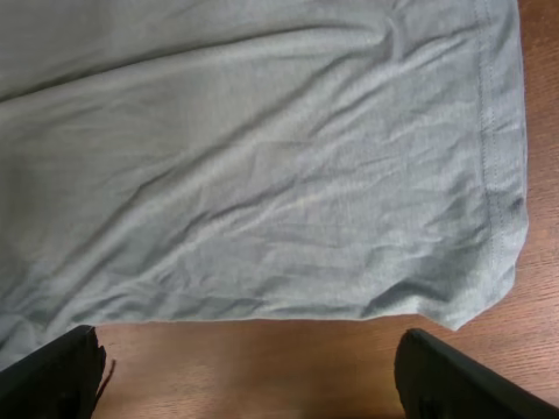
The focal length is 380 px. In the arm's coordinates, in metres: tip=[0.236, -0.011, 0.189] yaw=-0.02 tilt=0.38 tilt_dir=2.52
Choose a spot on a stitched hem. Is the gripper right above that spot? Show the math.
Stitched hem: pixel (490, 151)
Going straight down, the gripper lands at: (335, 201)
Gap right in the image ≈ 0.097 m
Gap up in the image ≈ 0.039 m
Image right, in the arm's axes = (cos(yaw), sin(yaw)) = (cos(-0.02), sin(-0.02)) = (1.000, -0.020)
Image up, in the arm's axes = (-sin(yaw), cos(yaw)) = (0.020, 1.000)
Move = gap right × image right + gap up × image up = 0.097 × (1.000, -0.020) + 0.039 × (0.020, 1.000) = (0.098, 0.037) m
Target = tip + move = (0.236, -0.011) + (0.098, 0.037) = (0.334, 0.026) m
Length of the move = √(0.098² + 0.037²) = 0.105 m
Lined up (within 0.02 m)? 0.105 ≥ 0.02, so no
